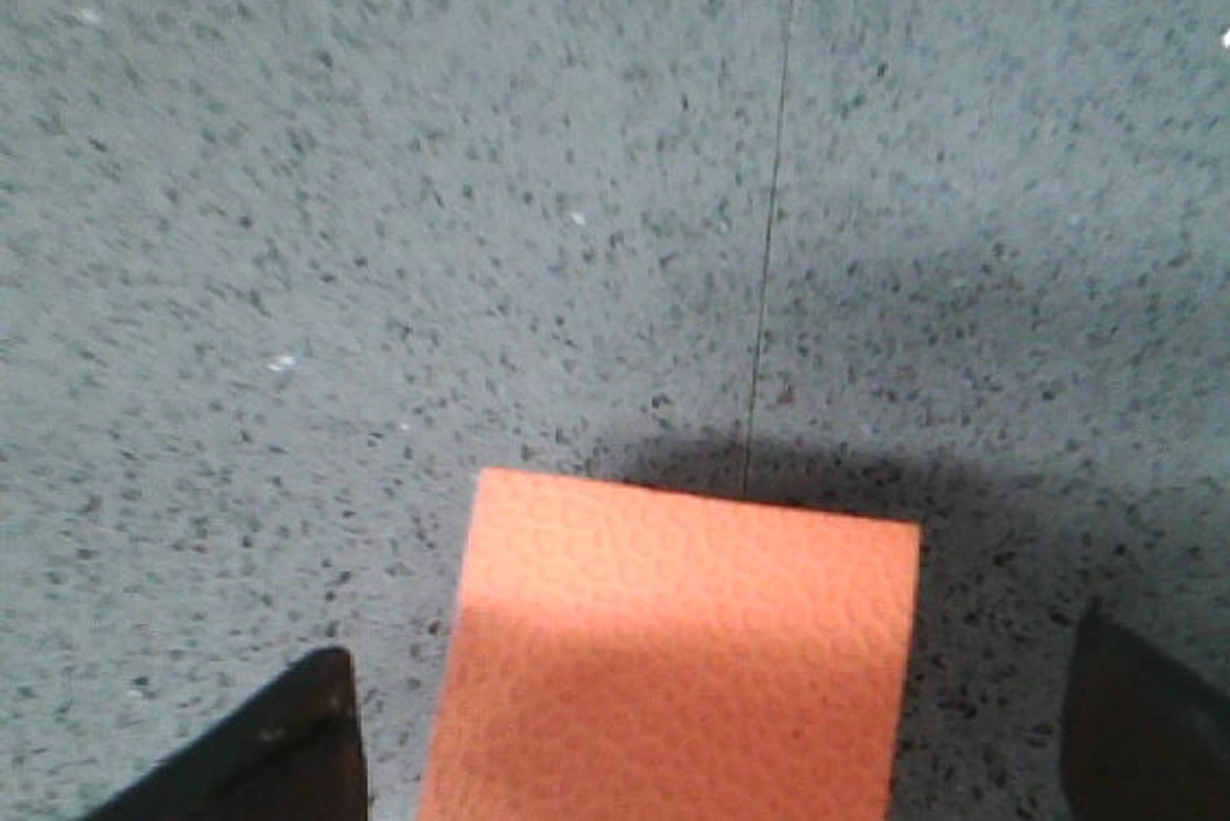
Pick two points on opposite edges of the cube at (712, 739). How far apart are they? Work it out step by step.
Real span ≈ 5.9 cm
Edges: (440, 702), (891, 764)
Apparent span = √((891 − 440)² + (764 − 702)²) = 455 px
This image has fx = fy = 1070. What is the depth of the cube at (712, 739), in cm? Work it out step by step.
Depth = focal length × real span ÷ apparent span = 1070 × 5.9 ÷ 455 = 13.9 cm
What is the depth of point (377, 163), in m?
0.229
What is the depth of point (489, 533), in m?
0.148
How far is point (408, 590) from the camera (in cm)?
20.7
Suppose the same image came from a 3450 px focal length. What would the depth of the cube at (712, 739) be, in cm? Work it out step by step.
Depth = focal length × real span ÷ apparent span = 3450 × 5.9 ÷ 455 = 44.7 cm
